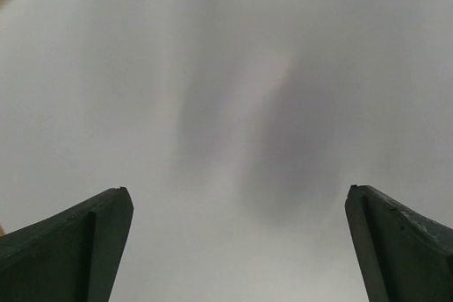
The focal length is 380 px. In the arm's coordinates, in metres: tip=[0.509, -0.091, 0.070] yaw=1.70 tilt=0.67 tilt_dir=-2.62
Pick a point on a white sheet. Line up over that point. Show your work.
White sheet: pixel (234, 65)
Going straight down, the gripper lands at: (272, 162)
Error right in the picture ≈ -0.019 m
Error up in the picture ≈ 0.049 m
Picture right, in the arm's axes = (cos(yaw), sin(yaw)) = (cos(1.70), sin(1.70)) = (-0.129, 0.992)
Picture up, in the arm's axes = (-sin(yaw), cos(yaw)) = (-0.992, -0.129)
Move = error right · picture right + error up · picture up = -0.019 · (-0.129, 0.992) + 0.049 · (-0.992, -0.129) = (-0.046, -0.025) m
New position = tip + move = (0.509, -0.091) + (-0.046, -0.025) = (0.463, -0.116) m
Length of the move = √((-0.046)² + (-0.025)²) = 0.052 m
Lined up before moving (within 0.02 m)? 0.052 ≥ 0.02, so no
